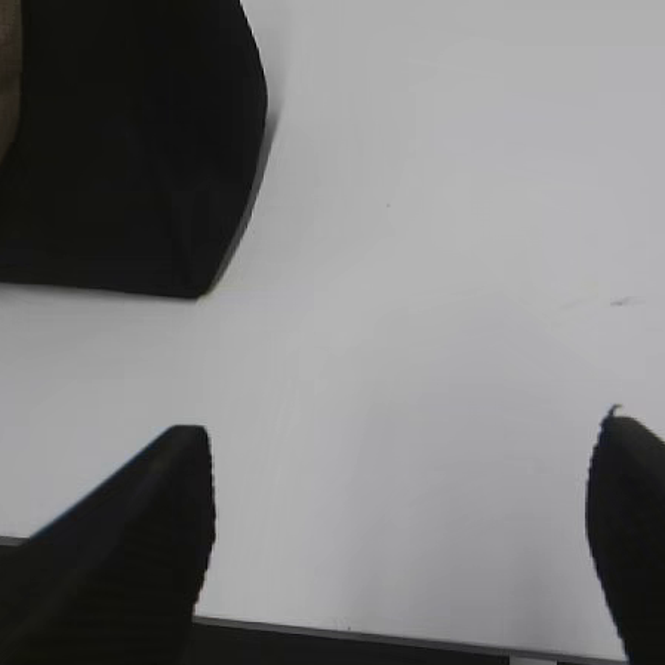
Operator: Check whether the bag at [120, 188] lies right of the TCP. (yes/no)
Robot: No
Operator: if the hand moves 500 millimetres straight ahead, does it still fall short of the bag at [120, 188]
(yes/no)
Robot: No
